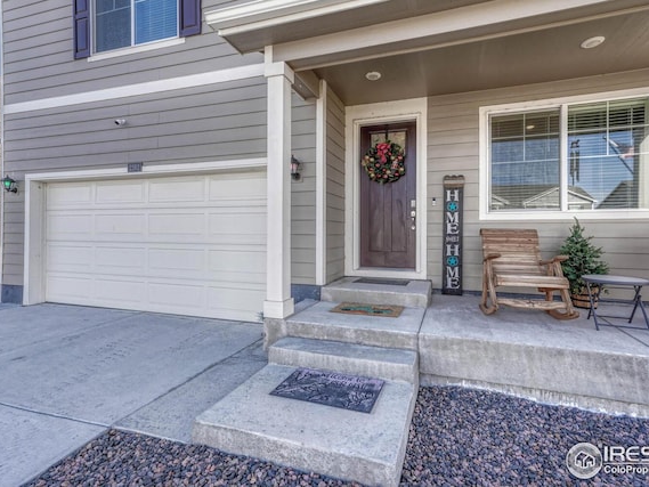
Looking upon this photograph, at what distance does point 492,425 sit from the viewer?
200 centimetres

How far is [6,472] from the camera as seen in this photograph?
1.69 m

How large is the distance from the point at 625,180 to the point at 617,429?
9.03 ft

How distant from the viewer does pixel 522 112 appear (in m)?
3.75

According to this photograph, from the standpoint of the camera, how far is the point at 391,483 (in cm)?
150

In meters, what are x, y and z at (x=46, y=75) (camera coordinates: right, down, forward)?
(-4.09, -2.48, 5.12)

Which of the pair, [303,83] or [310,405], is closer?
[310,405]

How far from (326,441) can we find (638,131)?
4.34 metres

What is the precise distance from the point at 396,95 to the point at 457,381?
324 centimetres

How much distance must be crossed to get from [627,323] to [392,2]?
3.20 m

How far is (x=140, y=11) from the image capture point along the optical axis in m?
4.70

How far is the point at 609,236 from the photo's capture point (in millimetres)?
3422

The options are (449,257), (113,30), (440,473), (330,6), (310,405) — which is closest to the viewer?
(440,473)

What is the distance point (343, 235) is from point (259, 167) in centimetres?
135

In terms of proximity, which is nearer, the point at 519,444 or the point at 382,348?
the point at 519,444

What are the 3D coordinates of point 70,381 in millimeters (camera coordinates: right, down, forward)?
(-1947, 1061, 2659)

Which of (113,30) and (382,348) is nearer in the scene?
(382,348)

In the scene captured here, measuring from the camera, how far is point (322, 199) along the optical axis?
3.75 meters

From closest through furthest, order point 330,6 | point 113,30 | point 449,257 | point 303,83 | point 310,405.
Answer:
1. point 310,405
2. point 330,6
3. point 303,83
4. point 449,257
5. point 113,30

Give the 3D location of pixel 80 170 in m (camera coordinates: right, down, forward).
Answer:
(-3.50, -1.05, 4.97)

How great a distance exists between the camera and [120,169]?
4735mm

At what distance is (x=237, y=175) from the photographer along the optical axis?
4277 millimetres

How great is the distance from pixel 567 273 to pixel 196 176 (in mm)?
4498
